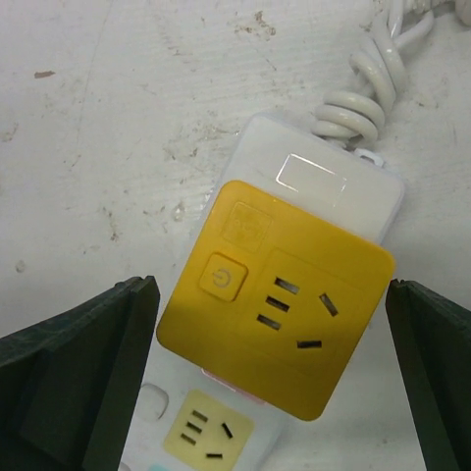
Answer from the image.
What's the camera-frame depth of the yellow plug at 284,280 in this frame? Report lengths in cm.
About 13.1 centimeters from the camera.
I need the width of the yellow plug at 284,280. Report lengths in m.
I'd say 0.058 meters.
